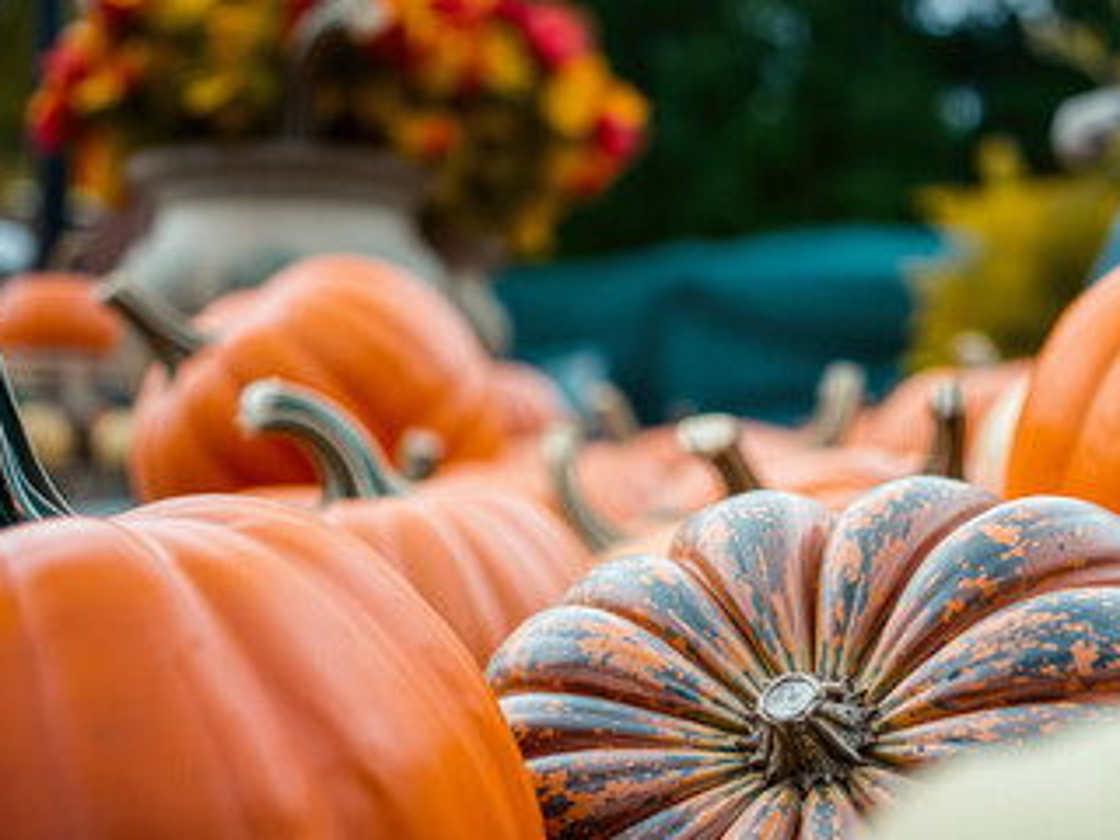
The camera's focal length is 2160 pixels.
Question: distance from camera to the pumpkin at (309, 348)?
Answer: roughly 1.50 m

